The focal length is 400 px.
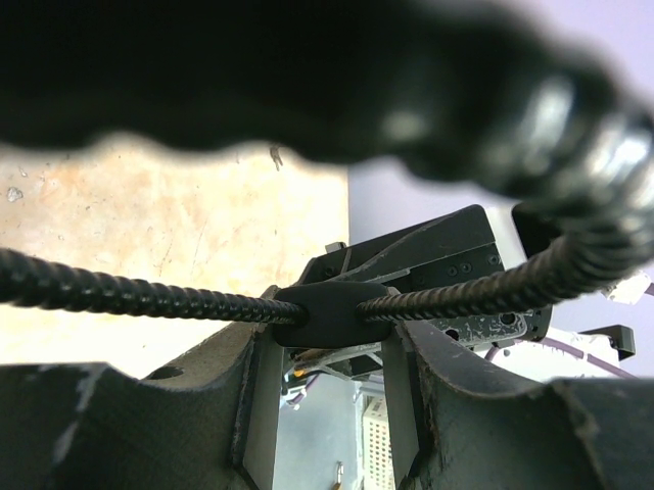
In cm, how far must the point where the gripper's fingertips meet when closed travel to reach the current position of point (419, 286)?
8.8

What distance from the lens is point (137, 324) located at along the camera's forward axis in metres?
0.331

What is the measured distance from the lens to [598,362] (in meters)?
0.391

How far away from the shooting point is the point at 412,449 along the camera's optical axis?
0.081 meters

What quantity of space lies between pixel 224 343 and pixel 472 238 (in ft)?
0.505

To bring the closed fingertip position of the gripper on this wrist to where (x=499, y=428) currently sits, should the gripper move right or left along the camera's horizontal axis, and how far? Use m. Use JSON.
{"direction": "right", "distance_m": 0.019}

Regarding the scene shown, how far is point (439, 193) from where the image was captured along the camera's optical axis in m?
0.759

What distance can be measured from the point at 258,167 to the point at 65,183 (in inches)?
9.49

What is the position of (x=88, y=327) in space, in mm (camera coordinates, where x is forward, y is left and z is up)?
(289, 178, -60)

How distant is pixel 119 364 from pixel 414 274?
24.8 centimetres

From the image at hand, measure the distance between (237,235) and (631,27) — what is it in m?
0.663

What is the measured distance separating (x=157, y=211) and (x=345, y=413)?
0.654m

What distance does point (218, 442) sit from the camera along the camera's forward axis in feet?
0.198

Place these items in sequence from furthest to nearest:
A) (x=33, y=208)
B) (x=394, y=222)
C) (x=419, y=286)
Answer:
(x=394, y=222)
(x=33, y=208)
(x=419, y=286)

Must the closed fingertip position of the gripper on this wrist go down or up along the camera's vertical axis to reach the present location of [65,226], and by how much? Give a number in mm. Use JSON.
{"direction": "up", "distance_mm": 32}

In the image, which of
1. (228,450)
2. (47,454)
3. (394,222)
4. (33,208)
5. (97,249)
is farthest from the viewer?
(394,222)

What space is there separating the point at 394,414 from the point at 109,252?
0.275 m

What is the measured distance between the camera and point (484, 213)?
21.0 centimetres

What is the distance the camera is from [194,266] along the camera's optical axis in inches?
15.42

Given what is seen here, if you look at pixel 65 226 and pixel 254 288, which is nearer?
pixel 65 226

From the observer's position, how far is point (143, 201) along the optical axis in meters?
0.329

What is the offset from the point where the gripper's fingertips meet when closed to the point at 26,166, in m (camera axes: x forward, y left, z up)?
(0.095, 0.191, 0.068)

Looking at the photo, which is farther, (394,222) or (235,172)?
(394,222)

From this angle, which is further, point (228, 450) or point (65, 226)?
point (65, 226)

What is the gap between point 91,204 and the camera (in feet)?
0.938

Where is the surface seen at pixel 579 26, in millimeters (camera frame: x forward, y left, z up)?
(624, -392, 348)

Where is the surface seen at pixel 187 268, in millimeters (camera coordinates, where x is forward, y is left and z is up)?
(383, 139, -22)
